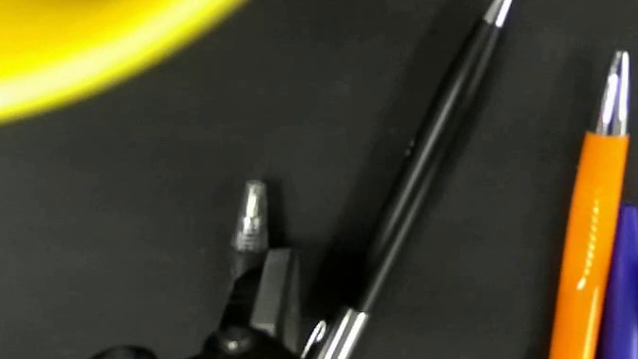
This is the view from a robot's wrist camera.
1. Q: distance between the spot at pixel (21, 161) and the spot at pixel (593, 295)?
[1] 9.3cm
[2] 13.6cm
2
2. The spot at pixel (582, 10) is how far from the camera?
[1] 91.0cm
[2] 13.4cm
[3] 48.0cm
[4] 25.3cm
2
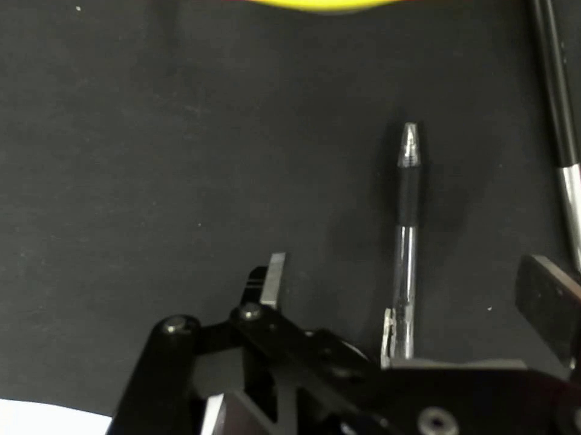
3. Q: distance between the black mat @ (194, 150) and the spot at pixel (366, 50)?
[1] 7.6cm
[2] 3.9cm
1
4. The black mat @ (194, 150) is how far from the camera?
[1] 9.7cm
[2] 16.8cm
2
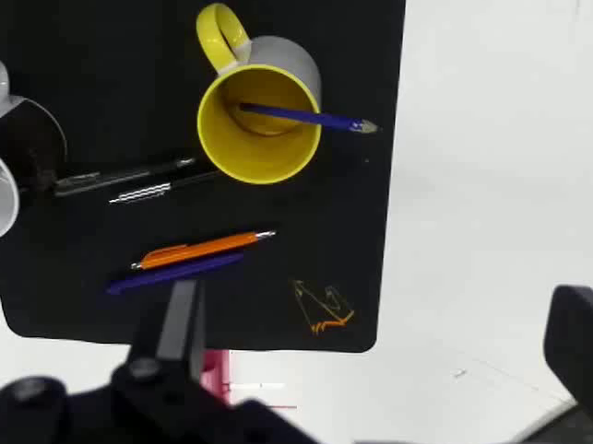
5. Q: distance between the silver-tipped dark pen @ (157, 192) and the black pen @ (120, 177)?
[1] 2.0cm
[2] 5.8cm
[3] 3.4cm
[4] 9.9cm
3
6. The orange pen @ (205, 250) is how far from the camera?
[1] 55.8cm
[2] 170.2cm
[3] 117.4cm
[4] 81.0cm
1
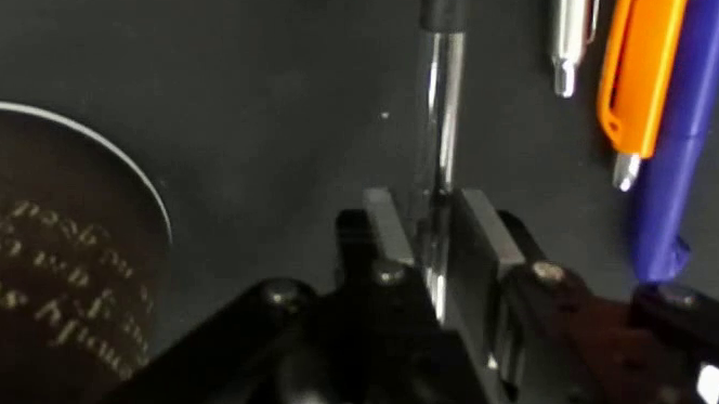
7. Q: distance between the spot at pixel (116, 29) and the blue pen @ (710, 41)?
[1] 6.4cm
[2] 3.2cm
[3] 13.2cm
3
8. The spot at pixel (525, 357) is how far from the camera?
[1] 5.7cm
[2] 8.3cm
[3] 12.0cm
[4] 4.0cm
3
